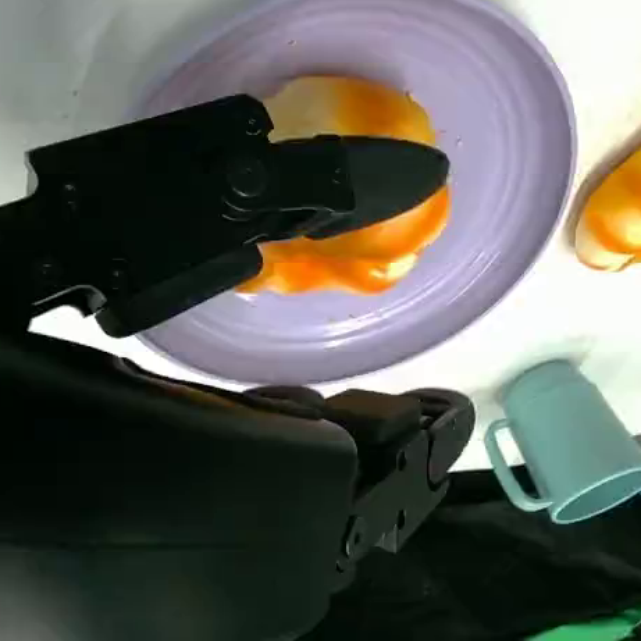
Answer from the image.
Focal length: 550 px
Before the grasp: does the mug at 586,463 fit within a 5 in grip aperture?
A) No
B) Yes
B
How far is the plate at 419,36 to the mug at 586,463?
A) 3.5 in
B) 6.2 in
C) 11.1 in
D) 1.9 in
C
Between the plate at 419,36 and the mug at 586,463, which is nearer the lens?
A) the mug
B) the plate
B
